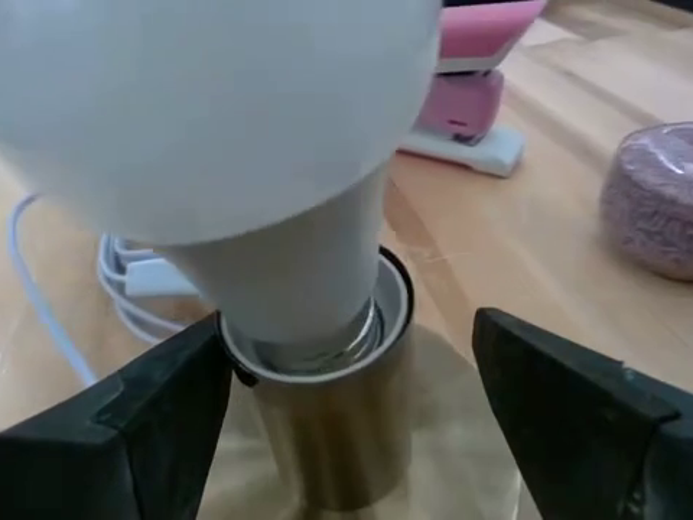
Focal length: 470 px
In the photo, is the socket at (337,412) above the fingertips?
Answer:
No.
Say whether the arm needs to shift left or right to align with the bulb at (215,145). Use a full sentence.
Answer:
With the gripper as reference, the bulb at (215,145) sits to the left.
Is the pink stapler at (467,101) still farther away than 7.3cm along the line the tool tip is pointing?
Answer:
yes
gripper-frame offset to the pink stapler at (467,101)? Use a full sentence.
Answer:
The hand-frame displacement from the fingertips to the pink stapler at (467,101) is 6.0cm to the right, 4.7cm up and 13.5cm forward.
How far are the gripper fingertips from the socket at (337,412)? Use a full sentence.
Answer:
Measured at the fingertips, my distance to the socket at (337,412) is 2.1cm.
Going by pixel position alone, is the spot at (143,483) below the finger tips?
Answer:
Yes.
